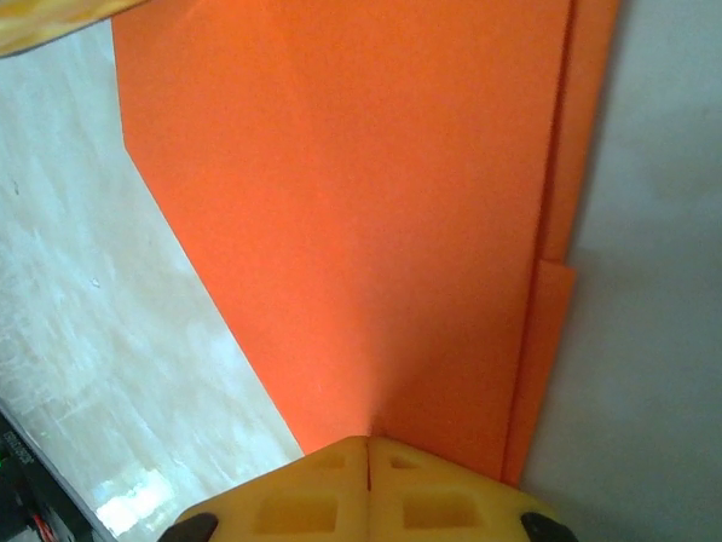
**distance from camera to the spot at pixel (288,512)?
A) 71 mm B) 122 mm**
A

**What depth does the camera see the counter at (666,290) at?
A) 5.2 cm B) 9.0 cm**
A

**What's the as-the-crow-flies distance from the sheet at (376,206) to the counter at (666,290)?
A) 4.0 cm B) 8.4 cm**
A

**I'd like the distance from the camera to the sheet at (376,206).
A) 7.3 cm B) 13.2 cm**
A

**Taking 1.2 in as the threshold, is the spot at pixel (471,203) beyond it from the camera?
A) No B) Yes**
B

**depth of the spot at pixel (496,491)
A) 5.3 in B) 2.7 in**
B

